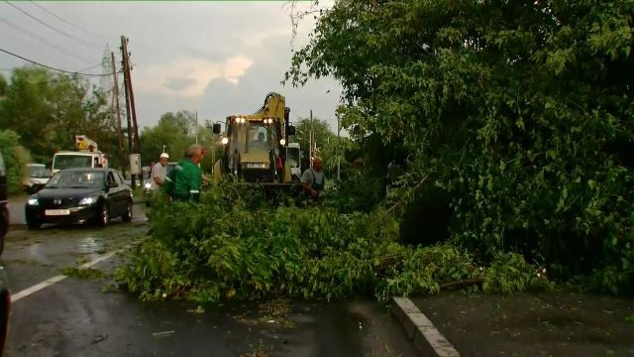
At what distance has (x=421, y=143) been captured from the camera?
28.2 ft

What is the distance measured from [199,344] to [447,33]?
5.56 metres

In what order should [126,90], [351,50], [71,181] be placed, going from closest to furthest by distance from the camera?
1. [351,50]
2. [71,181]
3. [126,90]

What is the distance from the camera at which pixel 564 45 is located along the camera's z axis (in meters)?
7.57

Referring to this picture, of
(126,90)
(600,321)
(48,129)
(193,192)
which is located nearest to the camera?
(600,321)

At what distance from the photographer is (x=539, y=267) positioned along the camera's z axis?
777 cm

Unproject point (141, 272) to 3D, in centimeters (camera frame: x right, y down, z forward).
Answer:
(-215, 114, 745)

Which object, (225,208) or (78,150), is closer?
(225,208)

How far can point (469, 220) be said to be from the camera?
26.5 feet

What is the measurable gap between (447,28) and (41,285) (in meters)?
6.60

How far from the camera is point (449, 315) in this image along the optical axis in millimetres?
6141

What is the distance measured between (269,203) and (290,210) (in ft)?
5.95

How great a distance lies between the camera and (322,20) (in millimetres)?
10922

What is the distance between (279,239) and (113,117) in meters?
59.1

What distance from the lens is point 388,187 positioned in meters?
9.70

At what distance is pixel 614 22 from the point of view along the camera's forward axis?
22.8 ft

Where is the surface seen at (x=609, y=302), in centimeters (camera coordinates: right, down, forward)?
(320, 136, 666)

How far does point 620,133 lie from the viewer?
7.29 m

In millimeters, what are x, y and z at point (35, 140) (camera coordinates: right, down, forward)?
(-25655, -3472, 55500)

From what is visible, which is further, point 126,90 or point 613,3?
point 126,90

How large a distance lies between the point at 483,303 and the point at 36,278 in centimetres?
605

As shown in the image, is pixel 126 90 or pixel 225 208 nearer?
pixel 225 208

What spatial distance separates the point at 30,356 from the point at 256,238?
3041mm
